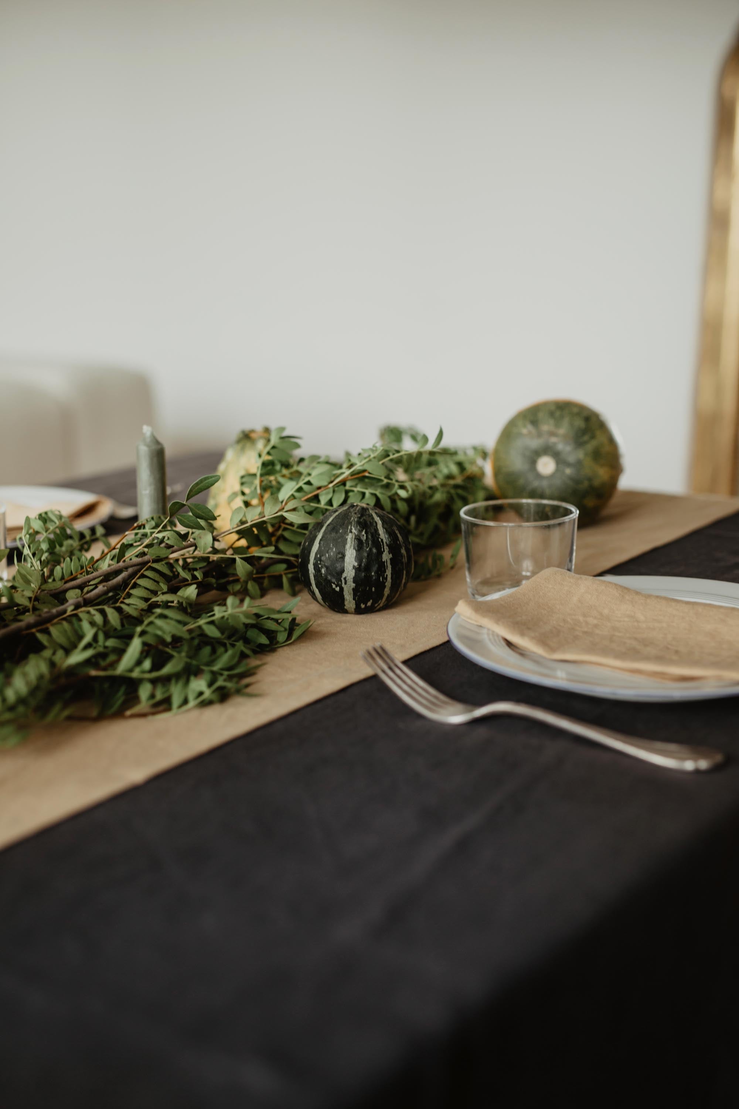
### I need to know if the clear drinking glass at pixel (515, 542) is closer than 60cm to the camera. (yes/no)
No.

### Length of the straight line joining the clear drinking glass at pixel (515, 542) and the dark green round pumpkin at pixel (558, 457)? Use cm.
About 25.8cm.

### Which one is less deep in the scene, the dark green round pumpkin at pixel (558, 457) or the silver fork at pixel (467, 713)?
The silver fork.

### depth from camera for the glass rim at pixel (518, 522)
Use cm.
About 89.5cm.

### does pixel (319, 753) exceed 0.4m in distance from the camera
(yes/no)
Yes.

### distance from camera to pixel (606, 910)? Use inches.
About 23.1in.

